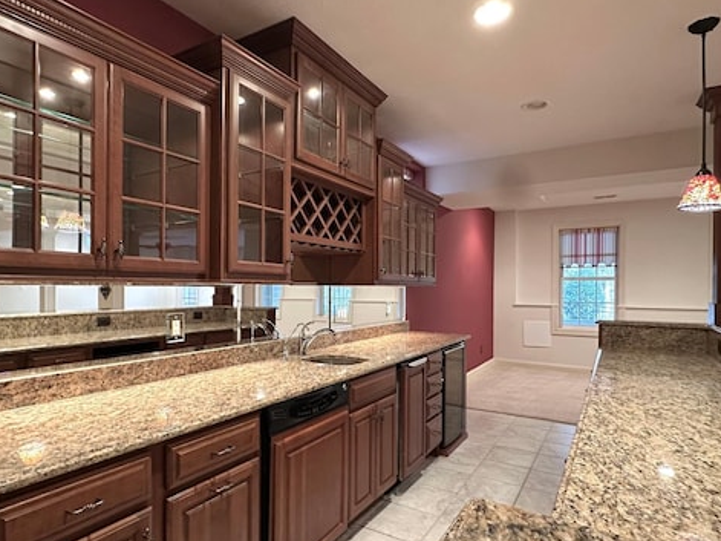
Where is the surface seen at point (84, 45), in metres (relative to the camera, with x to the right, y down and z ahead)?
(-0.98, -0.79, 1.49)

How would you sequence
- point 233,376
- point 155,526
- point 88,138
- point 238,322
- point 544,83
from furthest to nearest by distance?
1. point 544,83
2. point 238,322
3. point 233,376
4. point 88,138
5. point 155,526

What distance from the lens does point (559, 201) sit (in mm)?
6764

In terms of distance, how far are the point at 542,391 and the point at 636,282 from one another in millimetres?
2482

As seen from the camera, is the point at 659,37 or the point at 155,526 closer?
the point at 155,526

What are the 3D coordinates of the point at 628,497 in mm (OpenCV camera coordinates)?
(547, 468, 893)

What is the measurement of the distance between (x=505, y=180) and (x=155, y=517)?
4388 millimetres

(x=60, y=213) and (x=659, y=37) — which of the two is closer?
(x=60, y=213)

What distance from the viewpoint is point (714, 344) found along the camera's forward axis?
2.85 m

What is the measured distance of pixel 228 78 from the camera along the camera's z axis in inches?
78.3

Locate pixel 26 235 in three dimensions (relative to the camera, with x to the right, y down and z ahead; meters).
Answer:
(-1.08, -0.11, 1.32)

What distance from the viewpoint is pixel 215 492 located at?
1.46 metres

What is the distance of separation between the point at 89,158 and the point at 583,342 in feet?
24.1

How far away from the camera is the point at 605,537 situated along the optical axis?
0.60 m

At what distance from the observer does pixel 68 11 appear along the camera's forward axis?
1.42 metres

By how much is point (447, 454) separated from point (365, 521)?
1277mm

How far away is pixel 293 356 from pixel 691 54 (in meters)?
3.05

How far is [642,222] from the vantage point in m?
6.78

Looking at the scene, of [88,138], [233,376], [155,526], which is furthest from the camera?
[233,376]

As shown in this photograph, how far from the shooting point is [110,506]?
1140mm

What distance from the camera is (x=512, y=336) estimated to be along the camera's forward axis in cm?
762

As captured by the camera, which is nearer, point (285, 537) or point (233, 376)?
point (285, 537)

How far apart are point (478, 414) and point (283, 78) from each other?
3.99 metres
